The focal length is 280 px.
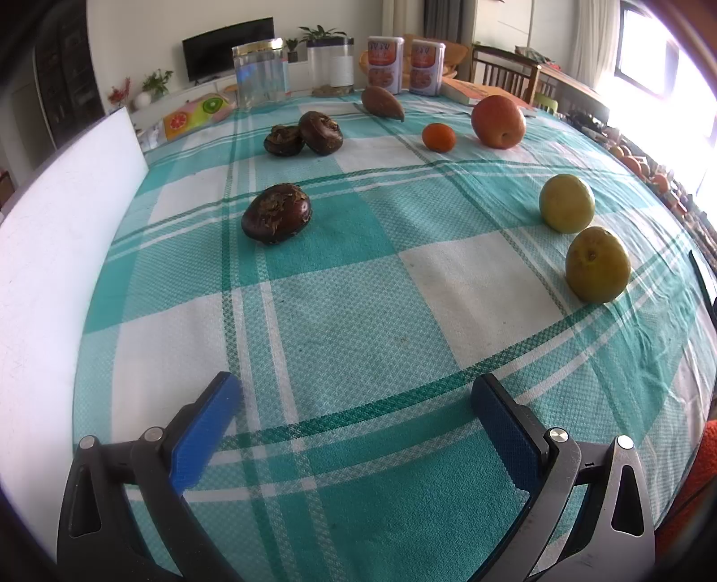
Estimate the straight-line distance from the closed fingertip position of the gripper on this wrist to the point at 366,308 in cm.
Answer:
3.0

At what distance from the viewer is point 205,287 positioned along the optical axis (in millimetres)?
141

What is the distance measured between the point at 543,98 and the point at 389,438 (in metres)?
2.415

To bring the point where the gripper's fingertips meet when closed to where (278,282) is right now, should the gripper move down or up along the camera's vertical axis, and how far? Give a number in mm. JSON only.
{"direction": "up", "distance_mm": 42}

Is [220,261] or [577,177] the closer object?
[220,261]

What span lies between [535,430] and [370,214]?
0.506 ft

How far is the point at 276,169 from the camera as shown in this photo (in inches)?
8.72

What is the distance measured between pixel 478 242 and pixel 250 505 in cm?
18.6

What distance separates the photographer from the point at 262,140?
27.0 cm

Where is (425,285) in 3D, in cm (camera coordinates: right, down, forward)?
(3.7, -0.6, 14.2)

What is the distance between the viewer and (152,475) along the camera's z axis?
0.045m

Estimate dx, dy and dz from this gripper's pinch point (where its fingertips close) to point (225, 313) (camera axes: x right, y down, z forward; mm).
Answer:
(-67, -26, 1)

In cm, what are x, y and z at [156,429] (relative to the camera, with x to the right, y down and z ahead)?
(-6.3, 4.2, 6.4)

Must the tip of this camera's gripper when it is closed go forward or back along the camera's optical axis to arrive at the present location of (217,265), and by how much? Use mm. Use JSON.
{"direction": "forward", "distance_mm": 22}

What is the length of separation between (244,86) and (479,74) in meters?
2.267

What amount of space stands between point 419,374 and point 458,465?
43 millimetres

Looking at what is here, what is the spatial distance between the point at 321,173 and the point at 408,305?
142 mm

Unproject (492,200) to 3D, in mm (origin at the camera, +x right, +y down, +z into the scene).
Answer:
(111, -78, 194)

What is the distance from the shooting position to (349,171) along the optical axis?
0.215m

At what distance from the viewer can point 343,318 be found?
0.431 feet

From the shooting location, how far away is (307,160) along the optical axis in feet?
0.752

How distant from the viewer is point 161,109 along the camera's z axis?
1.636 meters

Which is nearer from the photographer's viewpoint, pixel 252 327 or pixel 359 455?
pixel 359 455

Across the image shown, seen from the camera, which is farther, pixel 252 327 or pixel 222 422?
pixel 252 327

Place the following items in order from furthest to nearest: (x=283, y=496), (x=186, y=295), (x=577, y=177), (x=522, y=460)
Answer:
(x=577, y=177) → (x=186, y=295) → (x=283, y=496) → (x=522, y=460)

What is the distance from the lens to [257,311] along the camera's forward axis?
0.437ft

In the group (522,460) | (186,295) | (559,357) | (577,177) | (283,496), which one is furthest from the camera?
(577,177)
